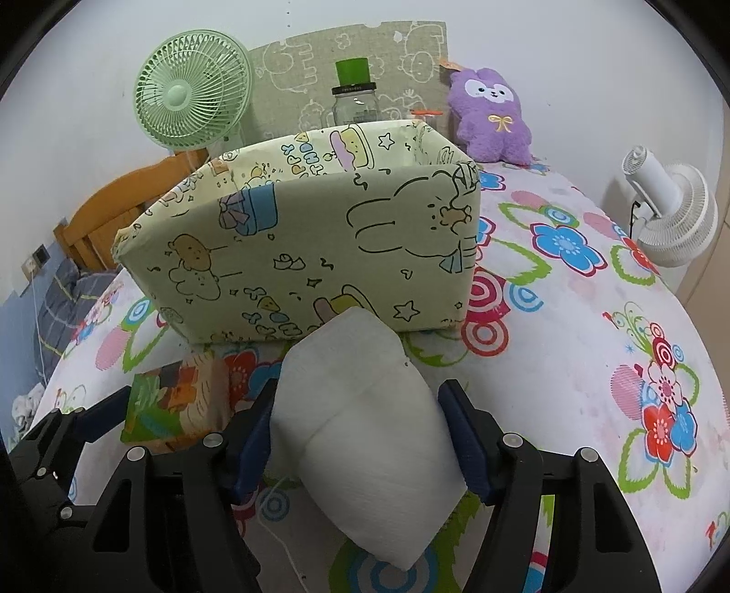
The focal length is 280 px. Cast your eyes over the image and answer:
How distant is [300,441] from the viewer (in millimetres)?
85

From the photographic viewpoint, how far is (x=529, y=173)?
0.345m

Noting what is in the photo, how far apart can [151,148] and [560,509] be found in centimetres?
89.8

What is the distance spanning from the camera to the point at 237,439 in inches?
2.91

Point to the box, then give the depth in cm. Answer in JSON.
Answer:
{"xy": [310, 256], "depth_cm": 12.1}

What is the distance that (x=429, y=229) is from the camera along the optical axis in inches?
4.33

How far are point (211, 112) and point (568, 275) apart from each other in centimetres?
48.3

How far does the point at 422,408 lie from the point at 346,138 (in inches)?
8.41

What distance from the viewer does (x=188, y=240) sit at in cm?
10.9

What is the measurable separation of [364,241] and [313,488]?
9.8cm

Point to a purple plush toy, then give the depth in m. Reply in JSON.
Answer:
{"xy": [491, 119], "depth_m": 0.339}

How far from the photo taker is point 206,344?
0.599 feet

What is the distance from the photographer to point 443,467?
0.277ft

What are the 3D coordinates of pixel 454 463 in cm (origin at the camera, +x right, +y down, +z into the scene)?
(3.3, 5.4, 8.7)

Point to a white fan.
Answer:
(671, 215)

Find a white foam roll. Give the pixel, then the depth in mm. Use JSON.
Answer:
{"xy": [365, 434], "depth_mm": 85}

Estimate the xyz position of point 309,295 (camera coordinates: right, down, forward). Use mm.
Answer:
(-27, -8, 139)

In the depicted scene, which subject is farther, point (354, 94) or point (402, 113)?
point (402, 113)

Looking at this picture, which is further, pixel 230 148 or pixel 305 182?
pixel 230 148

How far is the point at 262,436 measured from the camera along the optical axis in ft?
0.273
